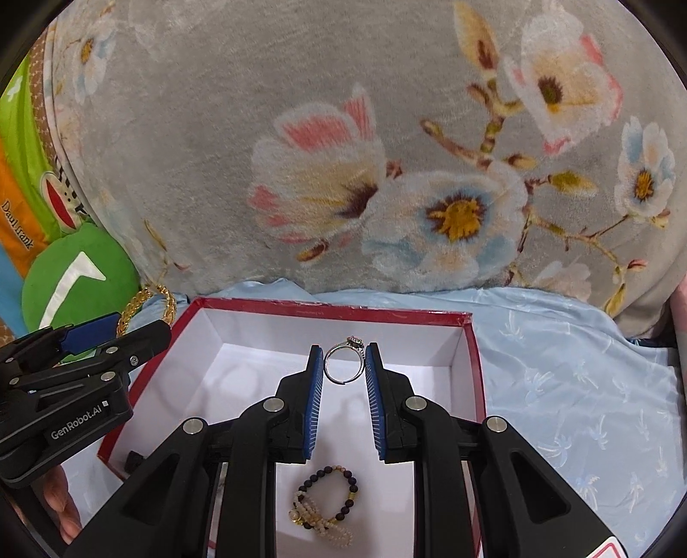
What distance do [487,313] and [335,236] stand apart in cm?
22.9

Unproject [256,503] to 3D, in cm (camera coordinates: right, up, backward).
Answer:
(-1.9, -4.6, -4.1)

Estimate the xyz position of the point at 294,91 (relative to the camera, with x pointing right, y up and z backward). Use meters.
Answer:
(-0.050, 0.193, -0.205)

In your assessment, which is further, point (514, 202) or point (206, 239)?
point (206, 239)

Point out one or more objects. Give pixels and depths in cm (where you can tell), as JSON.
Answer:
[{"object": "light blue sheet", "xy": [558, 365], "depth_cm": 25.0}, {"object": "beaded bracelet", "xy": [324, 502]}, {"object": "silver ring", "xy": [344, 348]}]

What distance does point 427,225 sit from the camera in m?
0.305

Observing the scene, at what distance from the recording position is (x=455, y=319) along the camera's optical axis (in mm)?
240

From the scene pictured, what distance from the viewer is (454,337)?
253mm

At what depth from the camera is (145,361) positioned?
0.109m

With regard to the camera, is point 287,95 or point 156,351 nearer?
point 156,351

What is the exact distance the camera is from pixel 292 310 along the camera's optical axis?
0.922ft

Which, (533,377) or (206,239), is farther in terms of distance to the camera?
(206,239)

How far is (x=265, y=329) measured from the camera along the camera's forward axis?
0.312 meters

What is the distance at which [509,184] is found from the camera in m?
0.240

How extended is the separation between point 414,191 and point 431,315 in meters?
0.139

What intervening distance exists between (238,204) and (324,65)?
8.20 inches

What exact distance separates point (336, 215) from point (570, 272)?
0.360 meters

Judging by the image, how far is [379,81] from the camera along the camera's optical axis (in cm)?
19.3
